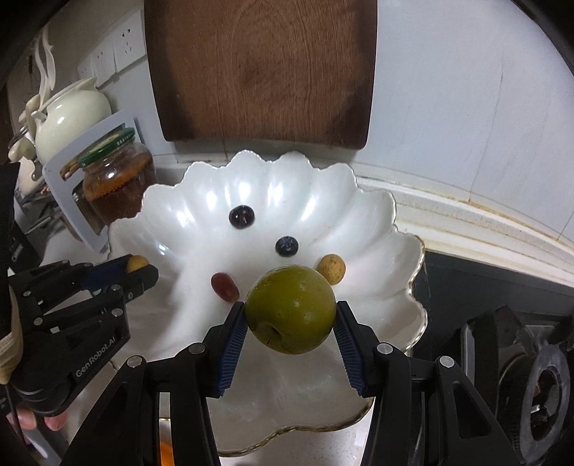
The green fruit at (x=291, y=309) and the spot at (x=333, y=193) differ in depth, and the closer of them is the green fruit at (x=291, y=309).
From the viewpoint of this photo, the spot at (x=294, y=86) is 17 cm away.
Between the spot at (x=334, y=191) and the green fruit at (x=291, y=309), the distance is 17 cm.
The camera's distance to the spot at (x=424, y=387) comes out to 6 cm.
